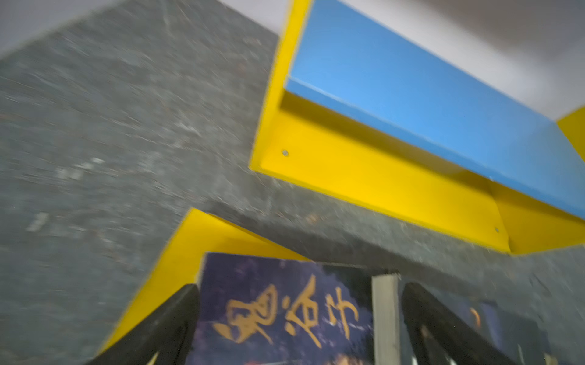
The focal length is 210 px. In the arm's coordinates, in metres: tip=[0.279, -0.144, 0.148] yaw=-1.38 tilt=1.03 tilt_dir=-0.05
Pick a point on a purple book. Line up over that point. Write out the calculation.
Purple book: pixel (285, 316)
Going straight down, the gripper lands at: (258, 301)
Error right in the picture: about 0.024 m
Error up in the picture: about -0.010 m
Picture right, in the arm's axes = (cos(yaw), sin(yaw)) = (cos(-1.38), sin(-1.38)) = (0.190, -0.982)
Picture up, in the arm's axes = (-sin(yaw), cos(yaw)) = (0.982, 0.190)
Move = error right * picture right + error up * picture up = 0.024 * (0.190, -0.982) + (-0.010) * (0.982, 0.190) = (-0.005, -0.025) m
New position = tip + move = (0.279, -0.144) + (-0.005, -0.025) = (0.274, -0.169) m
Length of the move = sqrt((-0.005)^2 + (-0.025)^2) = 0.025 m
Lined up to begin with (within 0.02 m)? 0.025 >= 0.02, so no
